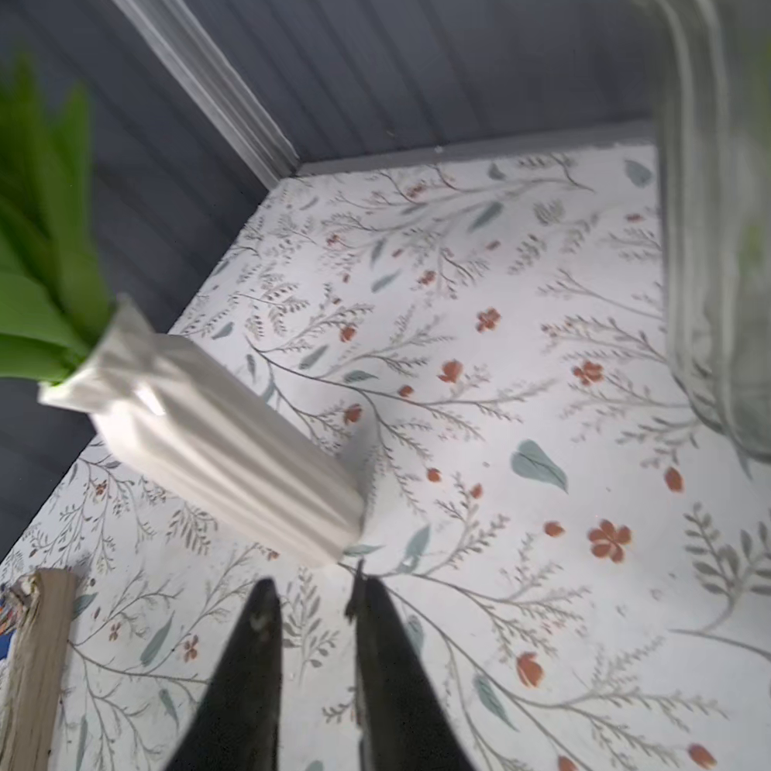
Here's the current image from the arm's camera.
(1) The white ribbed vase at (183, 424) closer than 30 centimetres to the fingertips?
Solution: Yes
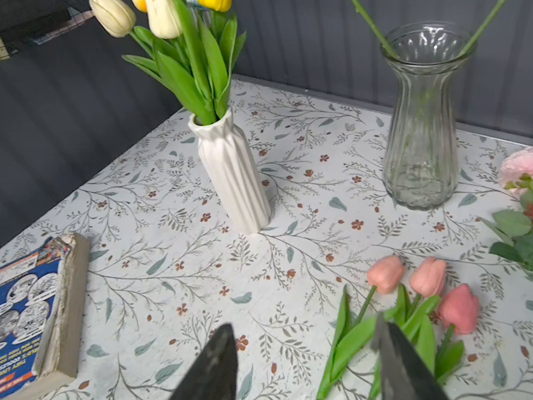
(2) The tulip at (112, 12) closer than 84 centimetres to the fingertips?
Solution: Yes
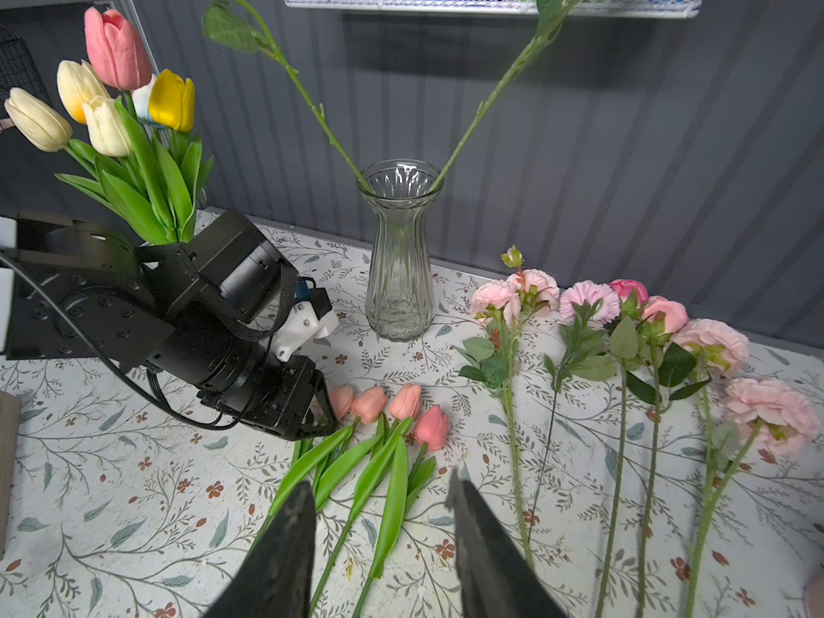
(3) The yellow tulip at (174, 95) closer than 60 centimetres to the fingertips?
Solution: Yes
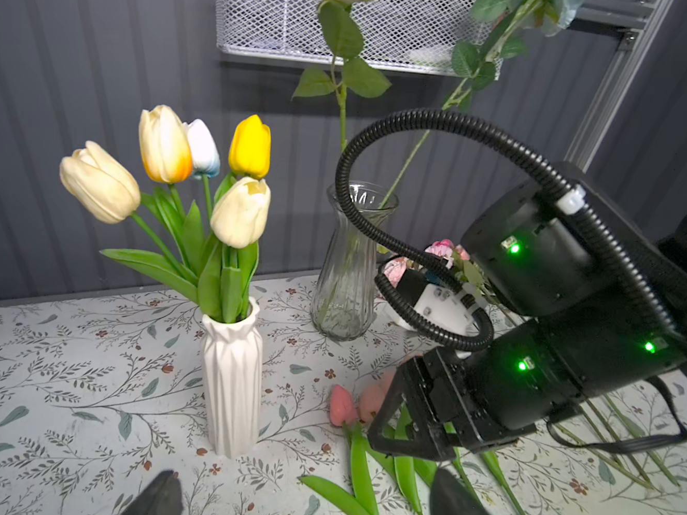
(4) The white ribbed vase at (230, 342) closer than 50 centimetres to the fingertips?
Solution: Yes
